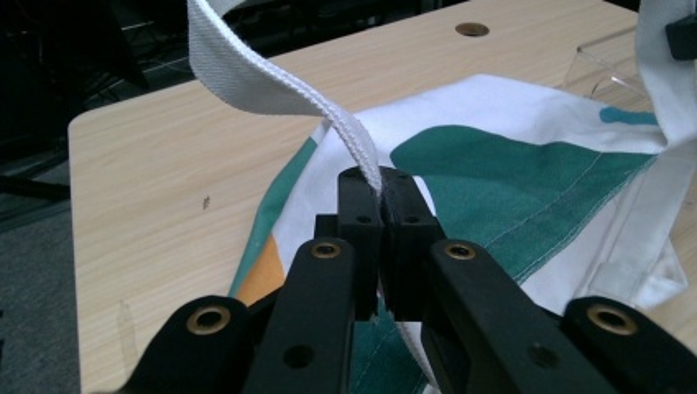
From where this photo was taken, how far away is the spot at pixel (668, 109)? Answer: The depth is 19.7cm.
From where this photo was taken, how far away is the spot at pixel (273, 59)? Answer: The depth is 49.3cm.
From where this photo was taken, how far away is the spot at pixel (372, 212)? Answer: The depth is 8.9cm.
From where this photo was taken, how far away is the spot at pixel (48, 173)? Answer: The depth is 126.0cm.
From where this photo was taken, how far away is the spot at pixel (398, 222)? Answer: The depth is 8.3cm.
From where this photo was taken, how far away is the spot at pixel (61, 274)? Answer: The depth is 98.1cm.
